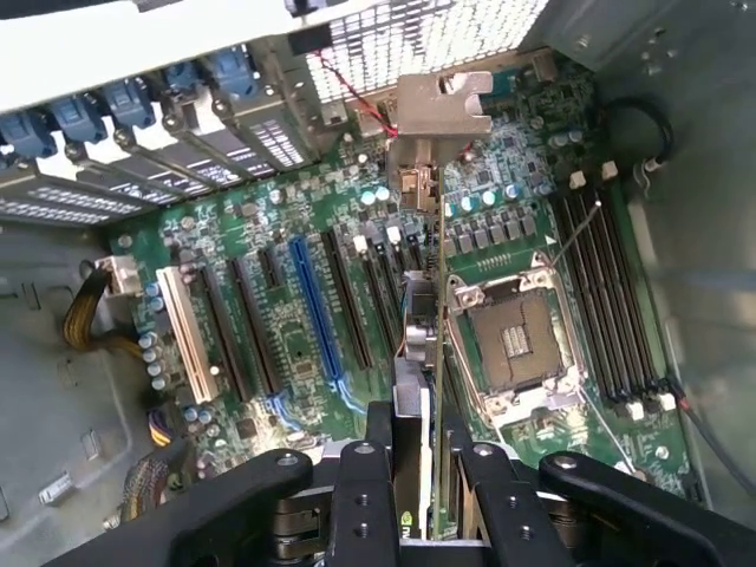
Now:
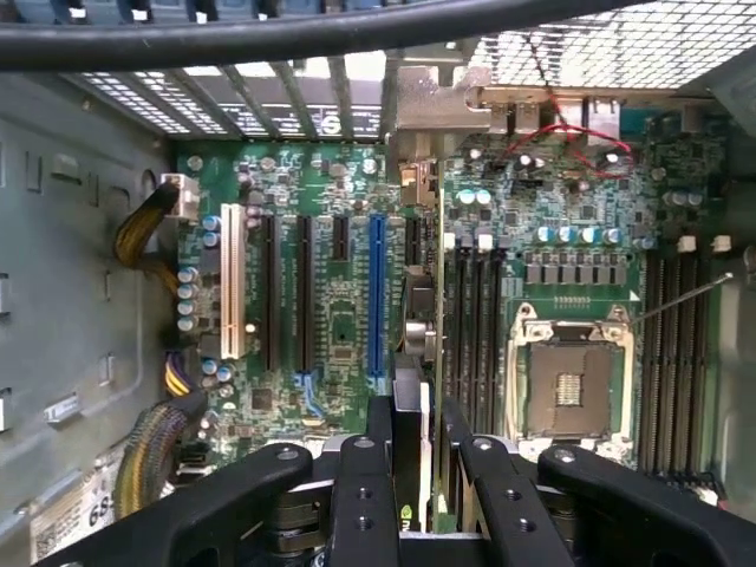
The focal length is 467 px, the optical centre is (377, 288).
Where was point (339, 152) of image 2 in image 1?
[246, 193]
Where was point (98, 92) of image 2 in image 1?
[7, 216]
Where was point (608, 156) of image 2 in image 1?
hidden
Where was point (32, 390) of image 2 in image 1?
[20, 481]
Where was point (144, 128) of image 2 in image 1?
[67, 227]
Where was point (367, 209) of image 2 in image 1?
[286, 235]
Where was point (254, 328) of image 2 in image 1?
[218, 369]
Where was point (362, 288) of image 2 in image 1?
[302, 306]
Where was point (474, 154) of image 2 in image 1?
[361, 158]
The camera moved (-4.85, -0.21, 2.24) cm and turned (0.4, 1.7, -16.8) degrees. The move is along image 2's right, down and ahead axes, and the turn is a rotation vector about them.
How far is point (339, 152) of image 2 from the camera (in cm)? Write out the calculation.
In image 1: (246, 193)
Lens distortion: small
Corrected for the turn = (246, 193) rotated by (-0.4, -1.7, 16.8) degrees = (264, 160)
Shift in x = 264 - 339 = -75 px
Pixels from centre = 264 - 377 = -113 px
Depth = (focal length * move right - pixels from centre * move ahead) / shift = (467 * (-4.85) - (-113) * 2.24) / (-75) = (-2264.95 - (-253.12)) / (-75) = -2011.83 / (-75) = 26.8 cm
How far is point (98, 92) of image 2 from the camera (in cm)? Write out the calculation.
In image 1: (7, 216)
Lens distortion: small
Corrected for the turn = (7, 216) rotated by (-0.4, -1.7, 16.8) degrees = (22, 110)
Shift in x = 22 - 98 = -76 px
Pixels from centre = 22 - 377 = -355 px
Depth = (focal length * move right - pixels from centre * move ahead) / shift = (467 * (-4.85) - (-355) * 2.24) / (-76) = (-2264.95 - (-795.2)) / (-76) = -1469.75 / (-76) = 19.3 cm
